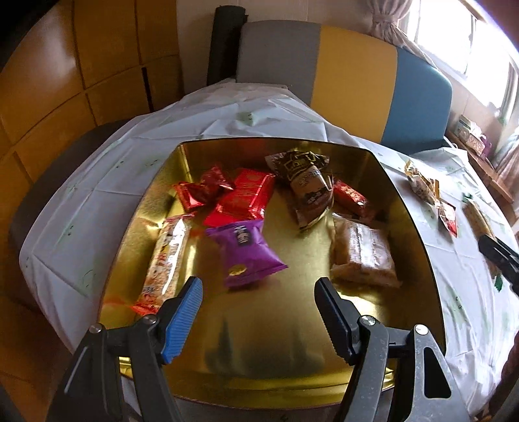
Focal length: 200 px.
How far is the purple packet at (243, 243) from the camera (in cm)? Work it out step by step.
Real span ~ 5.8 cm
Edges: (235, 222), (259, 281)
Span in pixels = sqrt((259 - 235)**2 + (281 - 222)**2) = 64 px
Depth = focal length * real span / span in pixels = 200 * 5.8 / 64 = 18.1 cm
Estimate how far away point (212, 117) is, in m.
0.398
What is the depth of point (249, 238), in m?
0.171
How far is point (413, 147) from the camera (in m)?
0.712
